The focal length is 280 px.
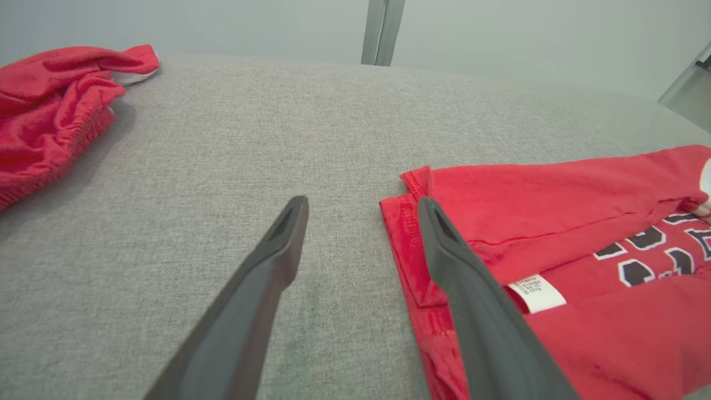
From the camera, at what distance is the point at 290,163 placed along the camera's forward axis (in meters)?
0.199

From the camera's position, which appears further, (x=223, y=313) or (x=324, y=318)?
(x=324, y=318)

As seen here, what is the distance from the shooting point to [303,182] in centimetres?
18.9

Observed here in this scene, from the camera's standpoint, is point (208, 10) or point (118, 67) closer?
point (118, 67)

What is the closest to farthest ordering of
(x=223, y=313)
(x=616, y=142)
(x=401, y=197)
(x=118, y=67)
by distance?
(x=223, y=313), (x=401, y=197), (x=118, y=67), (x=616, y=142)

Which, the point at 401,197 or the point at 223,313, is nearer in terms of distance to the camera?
the point at 223,313

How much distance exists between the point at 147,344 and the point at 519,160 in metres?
0.284

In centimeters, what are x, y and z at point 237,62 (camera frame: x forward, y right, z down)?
(30.9, -13.7, -15.9)

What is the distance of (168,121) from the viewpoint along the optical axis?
8.41 inches

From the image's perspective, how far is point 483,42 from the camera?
2.138 feet

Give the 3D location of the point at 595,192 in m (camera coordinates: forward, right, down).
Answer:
(0.211, 0.190, -0.006)

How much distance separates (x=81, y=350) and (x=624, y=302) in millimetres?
272

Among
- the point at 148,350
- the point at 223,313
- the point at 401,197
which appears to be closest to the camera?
the point at 223,313

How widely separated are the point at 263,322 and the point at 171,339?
88mm

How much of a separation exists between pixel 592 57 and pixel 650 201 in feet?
2.500

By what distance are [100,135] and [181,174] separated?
0.081 metres

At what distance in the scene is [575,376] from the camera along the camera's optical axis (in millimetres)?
121

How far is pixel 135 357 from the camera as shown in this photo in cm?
11.8

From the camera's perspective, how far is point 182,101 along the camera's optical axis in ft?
0.772

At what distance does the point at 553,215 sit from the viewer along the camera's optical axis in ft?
0.637

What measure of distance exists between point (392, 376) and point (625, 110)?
513 millimetres

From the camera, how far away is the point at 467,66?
0.692 metres

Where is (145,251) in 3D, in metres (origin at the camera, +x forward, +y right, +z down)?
(0.145, -0.113, 0.028)
